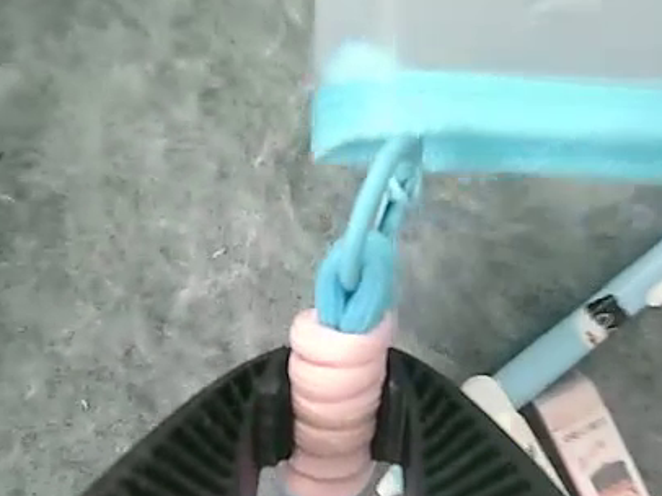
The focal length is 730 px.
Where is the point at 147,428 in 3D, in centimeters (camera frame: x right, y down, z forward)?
(-4.8, 4.8, 19.8)

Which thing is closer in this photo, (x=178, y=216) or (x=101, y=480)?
(x=101, y=480)

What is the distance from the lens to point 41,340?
0.638ft

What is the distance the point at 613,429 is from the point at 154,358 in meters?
0.121

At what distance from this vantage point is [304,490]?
4.74 inches

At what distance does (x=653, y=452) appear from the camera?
202 millimetres

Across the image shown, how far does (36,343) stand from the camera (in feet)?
0.638

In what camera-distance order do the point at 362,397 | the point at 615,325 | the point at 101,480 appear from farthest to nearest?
the point at 615,325, the point at 362,397, the point at 101,480

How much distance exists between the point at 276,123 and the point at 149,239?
0.144ft

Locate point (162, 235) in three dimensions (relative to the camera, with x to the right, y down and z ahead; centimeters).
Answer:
(-4.3, -0.3, 19.2)

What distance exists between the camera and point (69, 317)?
0.194 metres

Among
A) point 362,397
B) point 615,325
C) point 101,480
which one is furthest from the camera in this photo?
point 615,325

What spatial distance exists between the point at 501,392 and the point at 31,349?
120 mm

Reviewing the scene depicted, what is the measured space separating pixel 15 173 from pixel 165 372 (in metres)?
0.062

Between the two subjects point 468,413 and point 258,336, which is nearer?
point 468,413

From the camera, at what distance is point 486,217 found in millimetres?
192

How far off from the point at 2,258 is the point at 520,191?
0.134m

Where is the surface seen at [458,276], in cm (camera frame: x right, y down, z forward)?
(3.4, 0.8, 19.4)

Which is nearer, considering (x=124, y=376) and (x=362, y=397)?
(x=362, y=397)

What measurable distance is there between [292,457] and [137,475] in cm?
3.1

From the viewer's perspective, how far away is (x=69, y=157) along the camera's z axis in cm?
18.8

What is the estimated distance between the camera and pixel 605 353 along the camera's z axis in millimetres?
198

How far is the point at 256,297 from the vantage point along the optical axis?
0.194 metres
